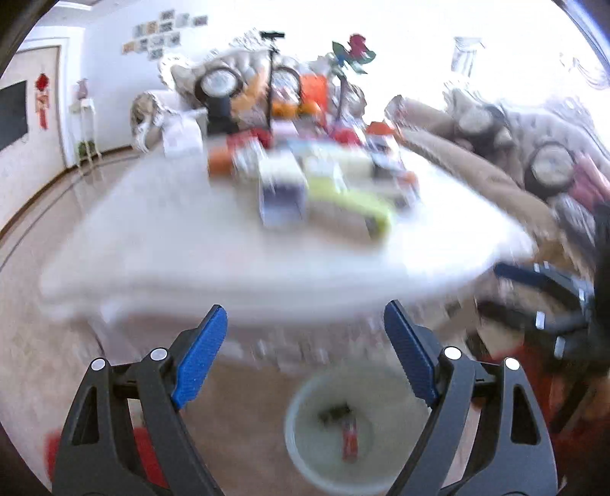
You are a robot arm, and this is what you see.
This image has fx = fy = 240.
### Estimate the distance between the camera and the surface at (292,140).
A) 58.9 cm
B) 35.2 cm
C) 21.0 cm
B)

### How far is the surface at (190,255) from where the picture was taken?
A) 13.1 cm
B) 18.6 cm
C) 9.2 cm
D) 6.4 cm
B)

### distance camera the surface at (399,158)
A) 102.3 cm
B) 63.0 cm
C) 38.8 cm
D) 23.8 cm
C)

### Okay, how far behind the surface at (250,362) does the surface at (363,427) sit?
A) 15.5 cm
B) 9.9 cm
A)

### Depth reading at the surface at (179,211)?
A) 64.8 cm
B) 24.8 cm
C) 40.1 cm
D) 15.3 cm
B)

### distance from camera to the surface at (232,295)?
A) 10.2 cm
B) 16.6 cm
B)

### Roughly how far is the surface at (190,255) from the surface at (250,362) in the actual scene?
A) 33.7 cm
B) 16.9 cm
B)

